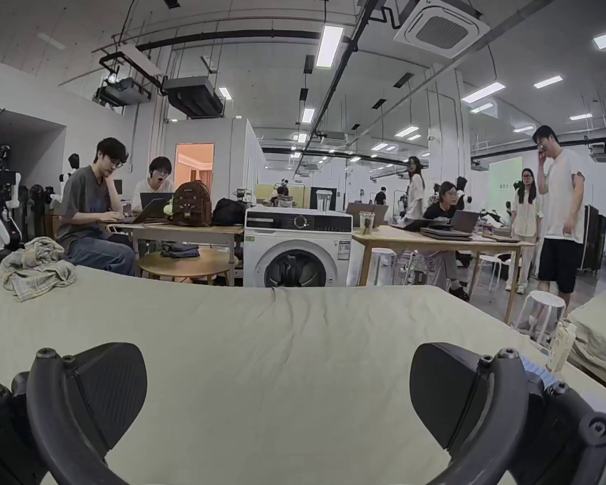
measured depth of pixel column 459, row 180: 11.5 ft
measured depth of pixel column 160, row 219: 4.2 ft
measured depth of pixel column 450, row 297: 2.8 ft
